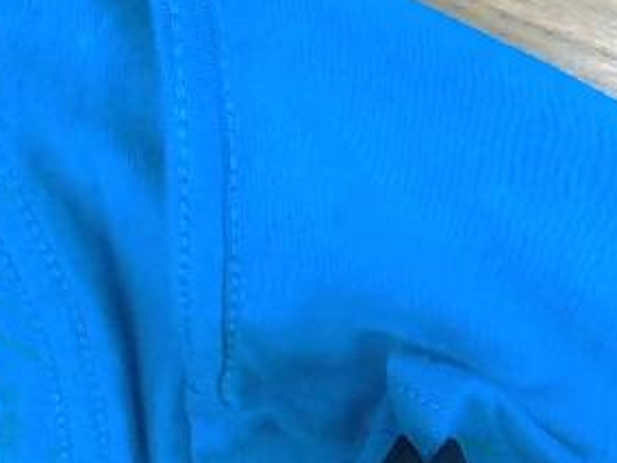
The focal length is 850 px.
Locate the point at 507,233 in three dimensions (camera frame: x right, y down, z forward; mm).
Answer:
(35, 0, 150)

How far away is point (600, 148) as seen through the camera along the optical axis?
146 mm

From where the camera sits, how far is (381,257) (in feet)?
0.495

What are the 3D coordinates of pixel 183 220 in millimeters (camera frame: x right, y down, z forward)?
(-20, -1, 149)

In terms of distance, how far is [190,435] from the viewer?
0.161 metres

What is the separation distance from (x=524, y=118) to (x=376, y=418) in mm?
61

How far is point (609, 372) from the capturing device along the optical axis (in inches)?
6.09

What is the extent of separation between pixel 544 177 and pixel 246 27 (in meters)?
0.055

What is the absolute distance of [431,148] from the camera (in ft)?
0.485

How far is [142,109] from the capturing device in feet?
0.485

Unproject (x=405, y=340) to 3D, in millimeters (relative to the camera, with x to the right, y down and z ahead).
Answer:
(18, 20, 154)

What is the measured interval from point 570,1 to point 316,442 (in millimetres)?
91

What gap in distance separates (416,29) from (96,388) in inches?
3.25

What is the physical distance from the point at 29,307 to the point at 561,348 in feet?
0.309

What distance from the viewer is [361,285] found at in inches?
5.96

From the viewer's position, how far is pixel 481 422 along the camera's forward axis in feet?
0.503

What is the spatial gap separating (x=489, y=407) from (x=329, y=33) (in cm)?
7.1

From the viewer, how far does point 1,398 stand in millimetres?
159
